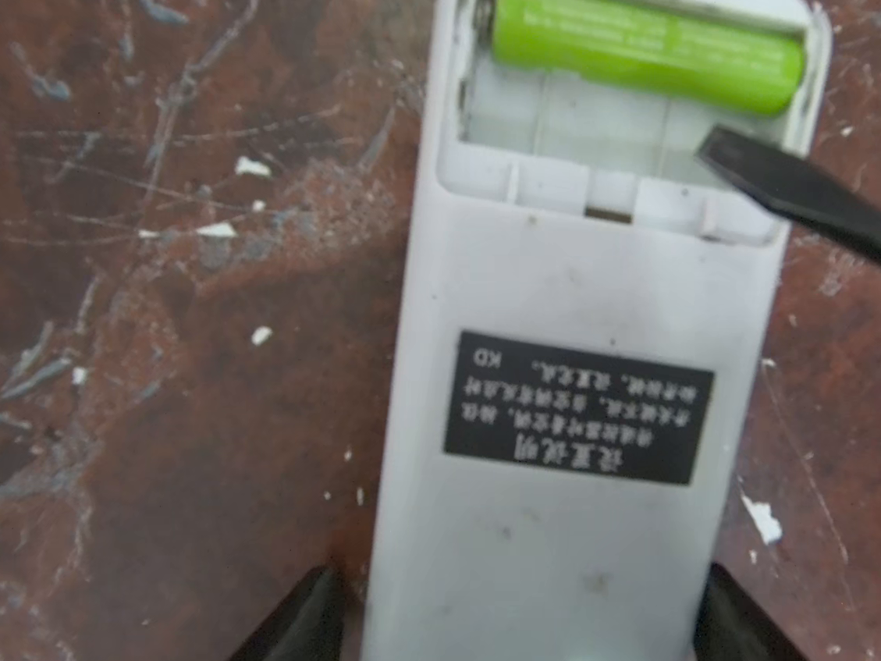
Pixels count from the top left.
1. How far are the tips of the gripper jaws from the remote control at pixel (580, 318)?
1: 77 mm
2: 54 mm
2
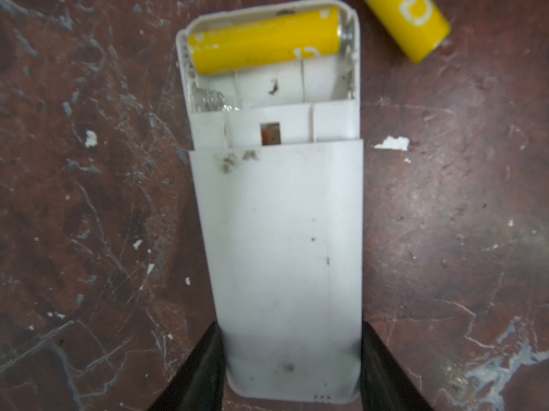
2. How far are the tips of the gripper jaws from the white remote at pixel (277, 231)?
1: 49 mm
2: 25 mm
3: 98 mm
1
